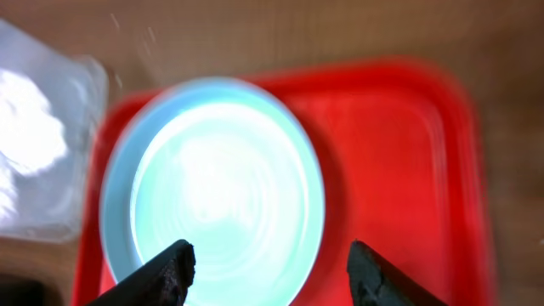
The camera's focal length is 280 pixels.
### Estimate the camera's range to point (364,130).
18.8 cm.

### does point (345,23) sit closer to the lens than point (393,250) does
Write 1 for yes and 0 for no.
0

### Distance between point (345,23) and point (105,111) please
24.1 cm.

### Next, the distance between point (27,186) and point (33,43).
18.8 cm.

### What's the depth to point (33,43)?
34.5 cm.

